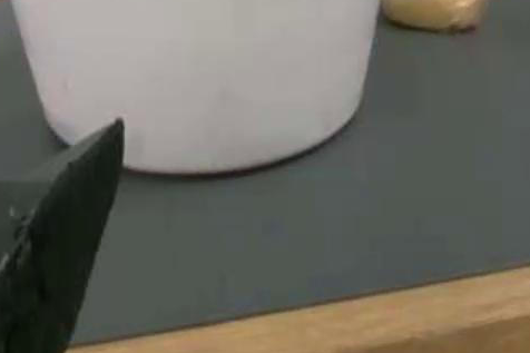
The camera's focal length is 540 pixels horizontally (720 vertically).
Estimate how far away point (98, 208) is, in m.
0.117
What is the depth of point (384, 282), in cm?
22.2
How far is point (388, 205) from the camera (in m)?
0.262
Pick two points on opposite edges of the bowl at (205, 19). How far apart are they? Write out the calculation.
Real size ≈ 18.3 cm
Edges: (17, 24), (377, 15)
Apparent size = sqrt((377 - 17)^2 + (24 - 15)^2) = 360 px
